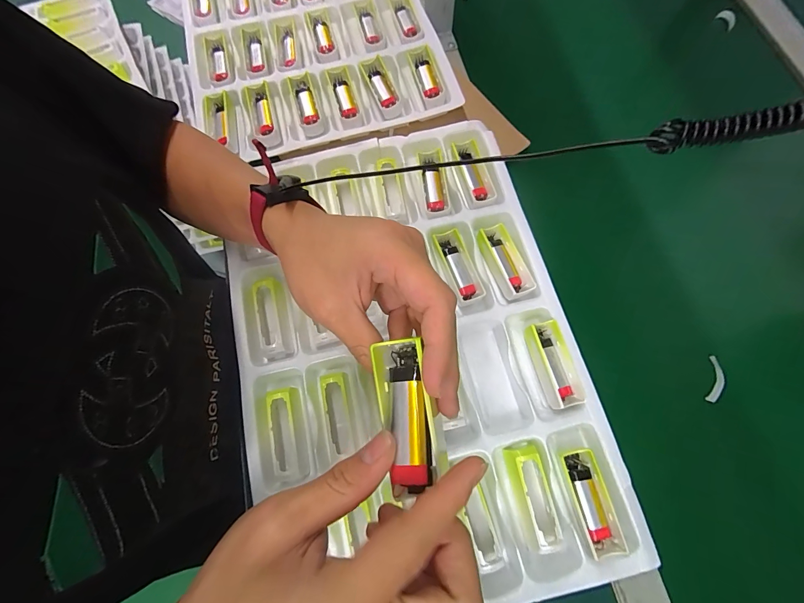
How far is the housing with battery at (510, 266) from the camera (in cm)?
36.8
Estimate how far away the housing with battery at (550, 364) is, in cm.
33.5
